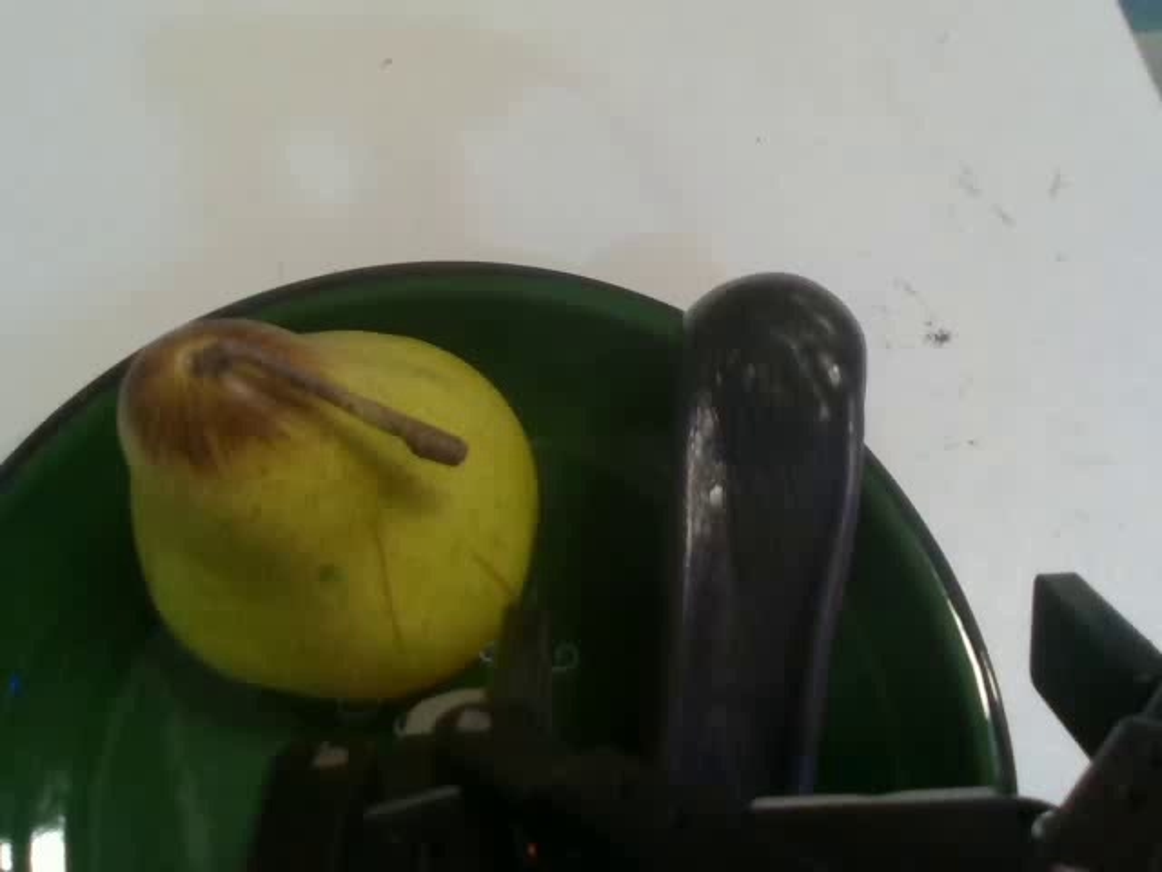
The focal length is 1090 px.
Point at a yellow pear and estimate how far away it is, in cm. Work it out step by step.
Position in the image: (334, 516)
Edge pixels: (131, 492), (534, 535)
Size in the image = √((534 − 131)² + (535 − 492)²) = 405 px
True size ≈ 7.3 cm
Distance from the camera = focal length × true size ÷ size in the image = 1090 × 7.3 ÷ 405 = 19.6 cm
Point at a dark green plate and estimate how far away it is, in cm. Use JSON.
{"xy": [600, 346], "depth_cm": 25.1}
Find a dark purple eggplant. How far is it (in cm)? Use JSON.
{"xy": [774, 491], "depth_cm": 20.2}
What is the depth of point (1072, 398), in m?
0.284
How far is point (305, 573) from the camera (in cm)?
18.6
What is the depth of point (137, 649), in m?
0.241
